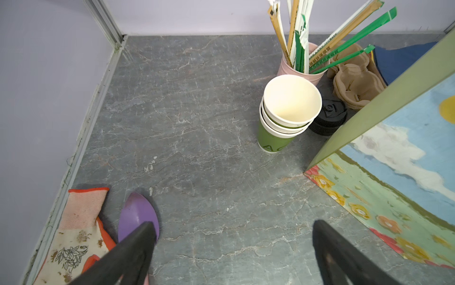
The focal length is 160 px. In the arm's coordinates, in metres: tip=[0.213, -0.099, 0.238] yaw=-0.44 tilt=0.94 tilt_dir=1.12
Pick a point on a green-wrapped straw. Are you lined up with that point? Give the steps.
Green-wrapped straw: pixel (387, 17)
Where the gripper would land if lowered straight down: (225, 230)
Error right in the image ≈ 0.243 m
Error up in the image ≈ 0.269 m
Image right, in the arm's axes = (cos(yaw), sin(yaw)) = (cos(-0.44), sin(-0.44)) = (0.905, -0.426)
Image up, in the arm's axes = (-sin(yaw), cos(yaw)) = (0.426, 0.905)
Move = error right · image right + error up · image up = 0.243 · (0.905, -0.426) + 0.269 · (0.426, 0.905) = (0.335, 0.140) m
Target = tip + move = (0.213, -0.099) + (0.335, 0.140) = (0.548, 0.041) m
Length of the move = √(0.335² + 0.140²) = 0.363 m
Lined up (within 0.02 m)? 0.363 ≥ 0.02, so no
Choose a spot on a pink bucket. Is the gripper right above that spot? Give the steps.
Pink bucket: pixel (285, 69)
Where the gripper would land if lowered straight down: (225, 230)
Error right in the image ≈ 0.119 m
Error up in the image ≈ 0.274 m
Image right, in the arm's axes = (cos(yaw), sin(yaw)) = (cos(-0.44), sin(-0.44)) = (0.905, -0.426)
Image up, in the arm's axes = (-sin(yaw), cos(yaw)) = (0.426, 0.905)
Move = error right · image right + error up · image up = 0.119 · (0.905, -0.426) + 0.274 · (0.426, 0.905) = (0.224, 0.197) m
Target = tip + move = (0.213, -0.099) + (0.224, 0.197) = (0.437, 0.098) m
Length of the move = √(0.224² + 0.197²) = 0.298 m
Lined up (within 0.02 m)? 0.298 ≥ 0.02, so no
